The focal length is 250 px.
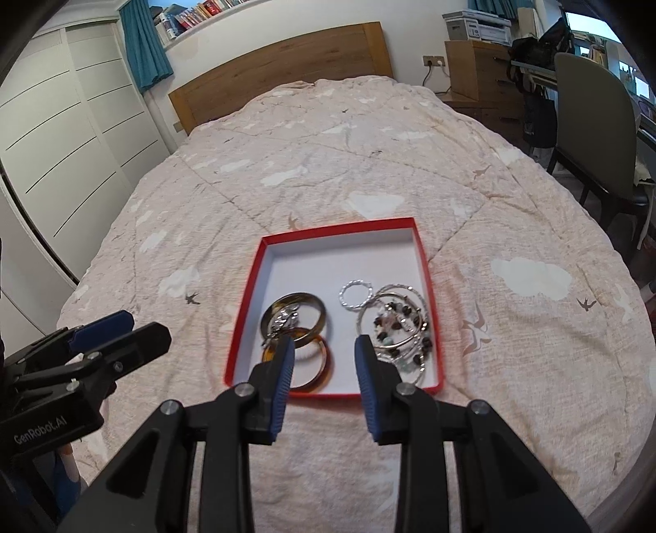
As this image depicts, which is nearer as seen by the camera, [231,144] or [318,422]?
[318,422]

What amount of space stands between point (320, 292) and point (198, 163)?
36.26 inches

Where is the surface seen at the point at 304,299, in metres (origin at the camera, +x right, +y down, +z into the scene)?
(-0.023, 0.027, 0.294)

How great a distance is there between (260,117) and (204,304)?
1099mm

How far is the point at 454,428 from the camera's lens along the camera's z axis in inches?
2.40

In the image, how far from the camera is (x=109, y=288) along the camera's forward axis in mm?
454

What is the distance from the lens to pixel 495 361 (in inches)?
7.34

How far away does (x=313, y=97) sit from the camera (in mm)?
1023

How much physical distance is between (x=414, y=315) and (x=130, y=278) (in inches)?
22.62

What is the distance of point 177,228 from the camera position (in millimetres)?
525

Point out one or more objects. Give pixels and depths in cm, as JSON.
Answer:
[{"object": "box", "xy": [242, 328], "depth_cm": 27.1}]

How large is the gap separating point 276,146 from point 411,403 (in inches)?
32.32

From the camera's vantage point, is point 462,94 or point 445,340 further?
point 462,94

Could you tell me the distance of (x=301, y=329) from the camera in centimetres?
26.6

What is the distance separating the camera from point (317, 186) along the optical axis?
1.568ft

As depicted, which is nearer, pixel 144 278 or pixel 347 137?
pixel 144 278

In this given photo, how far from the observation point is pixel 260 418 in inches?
2.72

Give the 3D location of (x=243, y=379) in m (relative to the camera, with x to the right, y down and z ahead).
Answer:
(-0.087, 0.112, 0.246)
